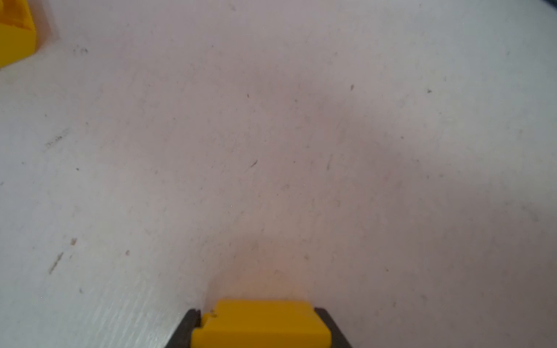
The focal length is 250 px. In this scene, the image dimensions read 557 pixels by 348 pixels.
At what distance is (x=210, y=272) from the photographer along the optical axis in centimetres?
10.3

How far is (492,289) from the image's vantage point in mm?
111

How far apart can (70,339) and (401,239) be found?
5.77 inches

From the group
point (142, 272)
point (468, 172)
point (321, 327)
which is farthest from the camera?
point (468, 172)

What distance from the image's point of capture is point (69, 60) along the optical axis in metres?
0.113

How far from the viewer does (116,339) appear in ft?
0.308

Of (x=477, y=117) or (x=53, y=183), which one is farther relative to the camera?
(x=477, y=117)

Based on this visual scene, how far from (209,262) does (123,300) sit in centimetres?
4.0

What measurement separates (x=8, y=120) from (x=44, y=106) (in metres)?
0.018

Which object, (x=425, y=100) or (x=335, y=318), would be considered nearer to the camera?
(x=335, y=318)

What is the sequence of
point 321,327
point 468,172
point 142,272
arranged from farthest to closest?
point 468,172
point 142,272
point 321,327

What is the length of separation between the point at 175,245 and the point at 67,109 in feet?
0.267

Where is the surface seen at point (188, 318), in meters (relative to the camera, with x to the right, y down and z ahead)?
(-0.032, 0.048, 0.082)

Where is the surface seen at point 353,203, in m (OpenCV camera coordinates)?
(0.032, 0.013, 0.113)

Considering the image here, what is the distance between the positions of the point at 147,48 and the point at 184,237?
0.089 metres

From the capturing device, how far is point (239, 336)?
0.073 meters

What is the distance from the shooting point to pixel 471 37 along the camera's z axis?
0.133m

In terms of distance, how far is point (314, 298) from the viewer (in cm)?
10.3

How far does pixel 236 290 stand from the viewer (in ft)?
0.335

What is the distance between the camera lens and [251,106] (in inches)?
4.60

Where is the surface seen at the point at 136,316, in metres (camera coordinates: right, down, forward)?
(-0.061, 0.057, 0.096)

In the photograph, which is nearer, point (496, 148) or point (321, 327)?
point (321, 327)

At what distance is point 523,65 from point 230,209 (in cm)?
15.3
